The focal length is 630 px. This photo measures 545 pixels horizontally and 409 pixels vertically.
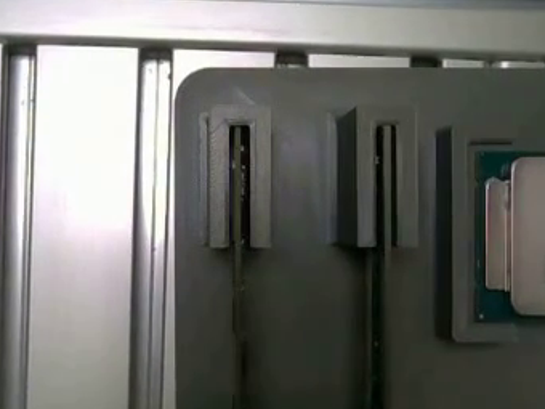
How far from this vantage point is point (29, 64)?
18.4 cm

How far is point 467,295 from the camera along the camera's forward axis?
17.4 centimetres

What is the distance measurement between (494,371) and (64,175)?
0.444 feet

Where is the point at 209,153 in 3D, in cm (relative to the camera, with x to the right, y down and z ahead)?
(-1.6, -1.3, 15.7)

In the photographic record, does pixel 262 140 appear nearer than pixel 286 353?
Yes

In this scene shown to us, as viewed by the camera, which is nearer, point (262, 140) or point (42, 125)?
point (262, 140)

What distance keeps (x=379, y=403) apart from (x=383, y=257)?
4.5 centimetres

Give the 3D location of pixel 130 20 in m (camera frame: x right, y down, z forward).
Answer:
(-0.042, -0.054, 0.184)

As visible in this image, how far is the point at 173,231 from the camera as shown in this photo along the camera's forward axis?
18.3cm

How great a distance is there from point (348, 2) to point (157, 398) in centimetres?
13.2

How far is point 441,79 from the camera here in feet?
0.606

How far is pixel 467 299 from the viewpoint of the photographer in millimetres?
174

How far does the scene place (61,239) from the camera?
0.181 m

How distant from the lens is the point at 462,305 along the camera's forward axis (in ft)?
0.567

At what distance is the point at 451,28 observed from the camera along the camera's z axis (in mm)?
195

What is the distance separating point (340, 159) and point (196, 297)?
55mm

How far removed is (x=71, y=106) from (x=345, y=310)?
9.9cm

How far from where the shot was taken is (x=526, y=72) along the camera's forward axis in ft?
0.616

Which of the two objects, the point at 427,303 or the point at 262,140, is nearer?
the point at 262,140

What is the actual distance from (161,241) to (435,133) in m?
0.084

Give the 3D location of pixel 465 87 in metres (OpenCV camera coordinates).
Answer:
(0.054, -0.033, 0.185)
